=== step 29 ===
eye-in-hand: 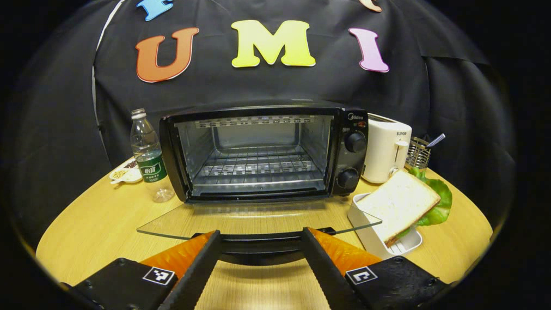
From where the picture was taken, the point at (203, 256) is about 4 inches away.
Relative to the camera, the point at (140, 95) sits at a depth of 22 inches.
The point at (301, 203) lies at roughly 13 inches from the camera.
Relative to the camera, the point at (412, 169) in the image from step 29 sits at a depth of 15 inches.
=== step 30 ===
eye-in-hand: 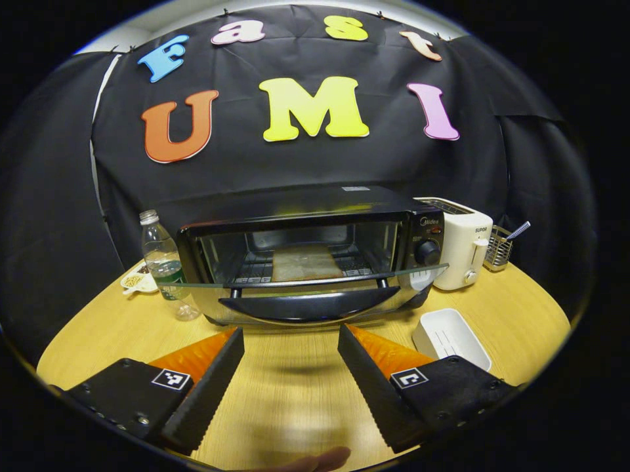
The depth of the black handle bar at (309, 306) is 6 inches.
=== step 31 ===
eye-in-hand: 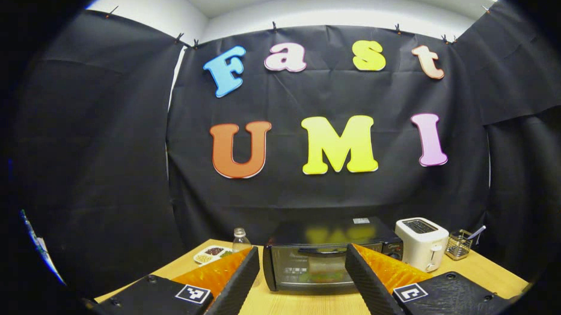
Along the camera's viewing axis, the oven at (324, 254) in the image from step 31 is 14 inches out.
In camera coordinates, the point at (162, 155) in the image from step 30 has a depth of 21 inches.
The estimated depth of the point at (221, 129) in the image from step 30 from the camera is 22 inches.
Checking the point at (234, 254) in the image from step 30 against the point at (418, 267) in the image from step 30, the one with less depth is the point at (418, 267) in the image from step 30.
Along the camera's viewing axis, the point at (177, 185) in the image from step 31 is 36 inches out.
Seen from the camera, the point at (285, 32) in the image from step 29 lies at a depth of 22 inches.
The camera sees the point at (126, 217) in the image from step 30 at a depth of 23 inches.
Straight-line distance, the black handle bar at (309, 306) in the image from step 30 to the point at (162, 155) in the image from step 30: 30 inches.
